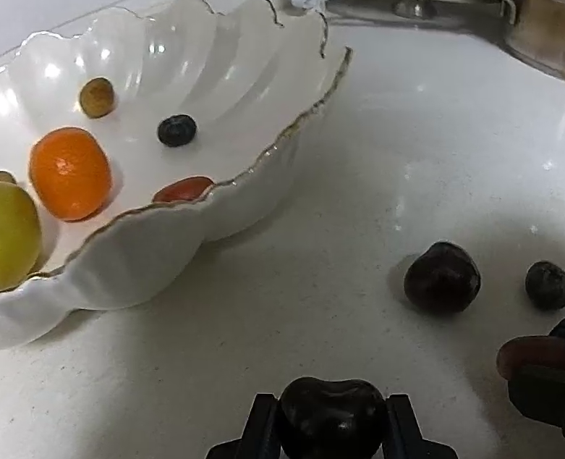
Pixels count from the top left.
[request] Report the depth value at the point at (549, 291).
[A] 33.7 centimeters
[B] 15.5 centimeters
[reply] [B]
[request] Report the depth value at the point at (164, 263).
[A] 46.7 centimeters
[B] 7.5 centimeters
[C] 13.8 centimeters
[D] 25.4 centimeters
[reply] [C]
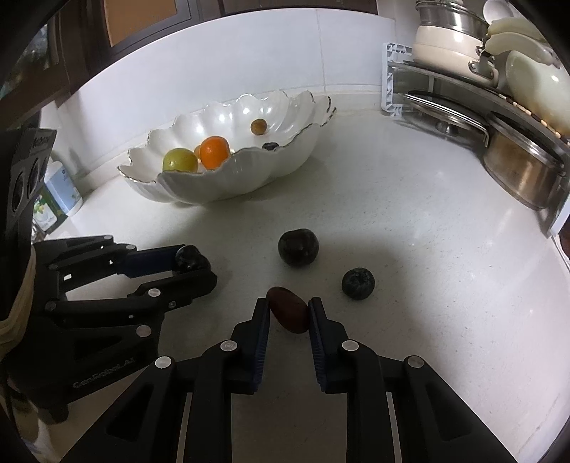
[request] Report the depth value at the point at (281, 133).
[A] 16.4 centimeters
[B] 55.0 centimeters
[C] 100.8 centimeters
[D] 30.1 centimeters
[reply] [D]
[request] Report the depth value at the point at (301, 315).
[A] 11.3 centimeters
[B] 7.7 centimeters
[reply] [A]
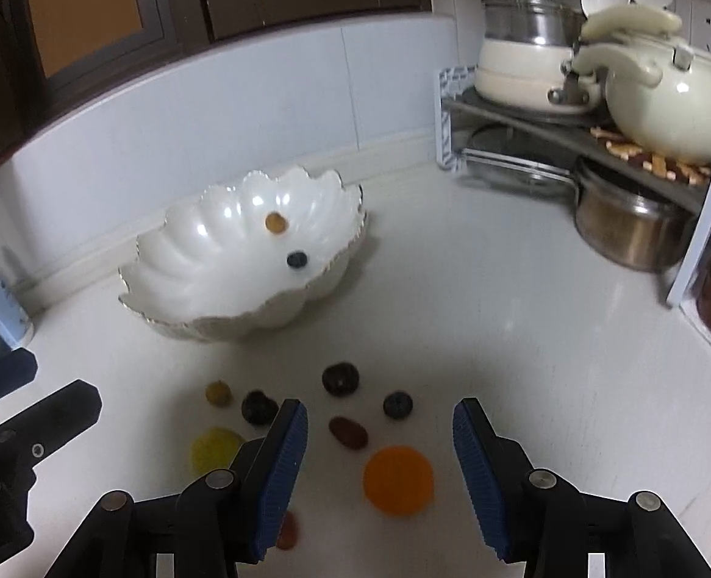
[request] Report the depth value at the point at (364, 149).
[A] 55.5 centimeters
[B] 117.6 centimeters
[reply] [A]
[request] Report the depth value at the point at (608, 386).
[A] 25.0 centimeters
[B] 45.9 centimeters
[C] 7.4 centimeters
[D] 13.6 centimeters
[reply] [A]
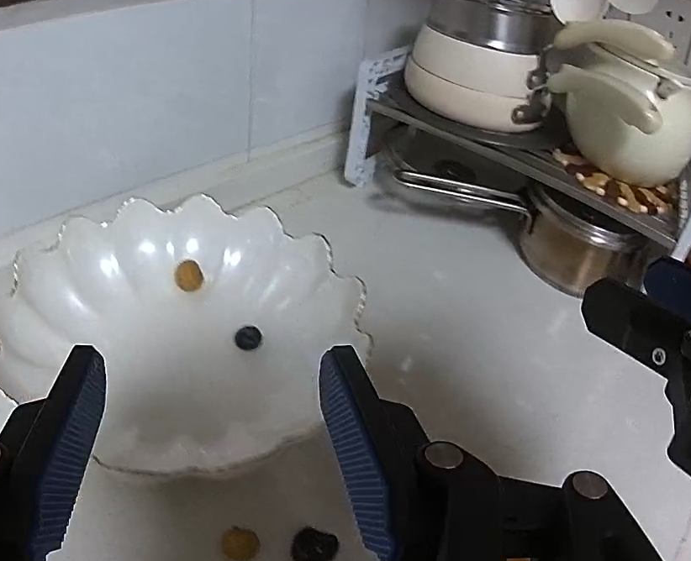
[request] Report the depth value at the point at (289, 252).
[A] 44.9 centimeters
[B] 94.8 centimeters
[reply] [A]
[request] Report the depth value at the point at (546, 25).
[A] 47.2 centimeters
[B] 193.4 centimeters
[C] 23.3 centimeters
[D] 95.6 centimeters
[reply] [A]
